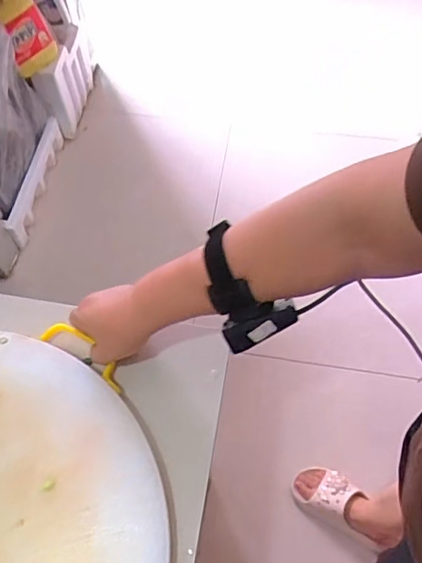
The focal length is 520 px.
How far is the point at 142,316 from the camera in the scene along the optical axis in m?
0.465

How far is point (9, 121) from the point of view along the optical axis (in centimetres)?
135.5

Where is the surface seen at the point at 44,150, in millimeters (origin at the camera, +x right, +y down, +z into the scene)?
(-529, -418, 1633)

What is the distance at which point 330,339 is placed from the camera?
1355 millimetres

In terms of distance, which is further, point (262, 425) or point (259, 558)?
point (262, 425)

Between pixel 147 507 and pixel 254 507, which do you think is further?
pixel 254 507

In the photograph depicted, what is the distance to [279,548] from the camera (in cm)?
117.9

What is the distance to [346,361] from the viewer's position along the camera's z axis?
1.360 metres

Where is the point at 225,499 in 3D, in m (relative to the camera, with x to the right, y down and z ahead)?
(0.035, 0.526, 1.228)

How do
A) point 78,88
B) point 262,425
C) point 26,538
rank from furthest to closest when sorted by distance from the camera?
point 78,88, point 262,425, point 26,538

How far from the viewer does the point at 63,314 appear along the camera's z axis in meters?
0.568

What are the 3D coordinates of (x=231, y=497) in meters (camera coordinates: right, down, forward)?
(0.050, 0.523, 1.233)

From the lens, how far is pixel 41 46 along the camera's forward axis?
4.922 feet

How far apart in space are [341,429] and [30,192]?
114.3 cm

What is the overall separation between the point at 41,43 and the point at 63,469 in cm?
139.1

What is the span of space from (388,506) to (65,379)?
0.735m

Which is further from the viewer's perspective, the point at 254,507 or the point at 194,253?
the point at 254,507

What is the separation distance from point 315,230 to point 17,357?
0.319m

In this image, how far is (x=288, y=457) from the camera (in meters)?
1.295

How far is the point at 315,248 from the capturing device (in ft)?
1.298

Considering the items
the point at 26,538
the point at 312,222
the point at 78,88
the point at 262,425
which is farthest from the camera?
the point at 78,88

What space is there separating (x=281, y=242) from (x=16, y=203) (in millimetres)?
1309

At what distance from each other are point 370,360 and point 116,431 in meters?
1.011
